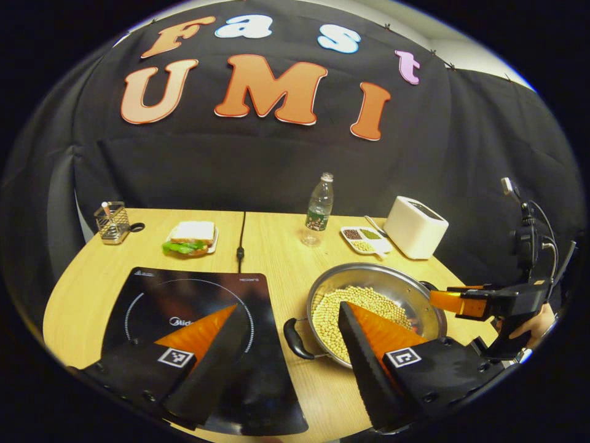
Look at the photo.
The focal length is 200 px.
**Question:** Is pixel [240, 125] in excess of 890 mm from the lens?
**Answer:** no

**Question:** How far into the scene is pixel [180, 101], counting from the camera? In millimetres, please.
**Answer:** Roughly 441 mm from the viewpoint.

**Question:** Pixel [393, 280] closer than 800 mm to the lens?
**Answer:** yes

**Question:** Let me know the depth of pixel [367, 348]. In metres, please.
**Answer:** Its depth is about 0.080 m.

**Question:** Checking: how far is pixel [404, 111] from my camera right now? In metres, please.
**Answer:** I'd say 0.607 m.

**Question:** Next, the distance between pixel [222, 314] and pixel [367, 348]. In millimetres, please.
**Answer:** About 101 mm apart.

